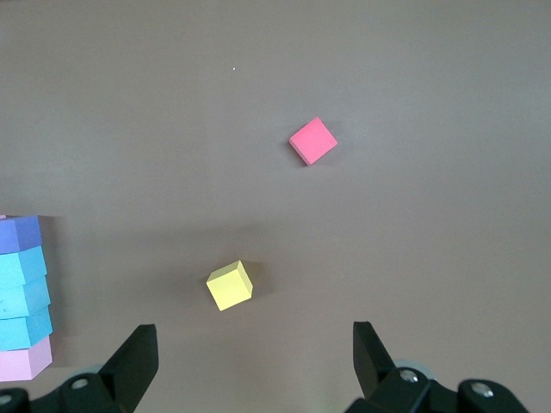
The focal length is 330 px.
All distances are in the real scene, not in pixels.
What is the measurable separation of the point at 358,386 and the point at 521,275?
39.3cm

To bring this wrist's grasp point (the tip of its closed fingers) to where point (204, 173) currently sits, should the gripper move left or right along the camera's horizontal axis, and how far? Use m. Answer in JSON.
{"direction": "left", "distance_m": 0.128}

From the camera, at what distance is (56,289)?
0.661 meters

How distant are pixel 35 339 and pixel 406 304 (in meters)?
0.717

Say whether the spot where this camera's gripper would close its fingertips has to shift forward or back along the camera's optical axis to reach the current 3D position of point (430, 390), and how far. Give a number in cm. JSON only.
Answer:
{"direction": "back", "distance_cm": 6.4}

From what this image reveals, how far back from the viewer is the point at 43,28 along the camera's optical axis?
0.606 meters

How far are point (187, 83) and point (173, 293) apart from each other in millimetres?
406

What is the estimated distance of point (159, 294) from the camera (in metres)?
0.661

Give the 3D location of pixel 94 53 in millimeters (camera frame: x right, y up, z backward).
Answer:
(-339, 285, -611)

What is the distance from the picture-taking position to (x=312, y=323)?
666mm

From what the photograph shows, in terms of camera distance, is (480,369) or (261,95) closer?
(261,95)

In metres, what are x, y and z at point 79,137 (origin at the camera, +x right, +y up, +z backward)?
(-0.376, 0.134, -0.628)

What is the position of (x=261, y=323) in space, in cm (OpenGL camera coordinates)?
(-3.3, -23.1, -66.6)

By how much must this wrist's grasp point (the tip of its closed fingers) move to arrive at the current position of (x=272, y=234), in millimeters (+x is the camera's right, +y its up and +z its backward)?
(1, 8, -483)

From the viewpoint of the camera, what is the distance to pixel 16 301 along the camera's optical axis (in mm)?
599

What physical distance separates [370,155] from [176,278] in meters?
0.446

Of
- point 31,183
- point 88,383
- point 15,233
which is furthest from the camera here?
point 31,183

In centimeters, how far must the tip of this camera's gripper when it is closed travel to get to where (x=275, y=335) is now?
54.2

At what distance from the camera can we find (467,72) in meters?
0.611

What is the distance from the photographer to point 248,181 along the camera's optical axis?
0.636 m

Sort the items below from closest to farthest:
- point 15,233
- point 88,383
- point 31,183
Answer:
point 88,383, point 15,233, point 31,183

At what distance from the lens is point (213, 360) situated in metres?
0.676

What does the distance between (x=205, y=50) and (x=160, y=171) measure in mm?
240

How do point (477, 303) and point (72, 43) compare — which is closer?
point (72, 43)

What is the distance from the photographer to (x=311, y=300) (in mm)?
660

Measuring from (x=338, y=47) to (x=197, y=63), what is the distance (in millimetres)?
261
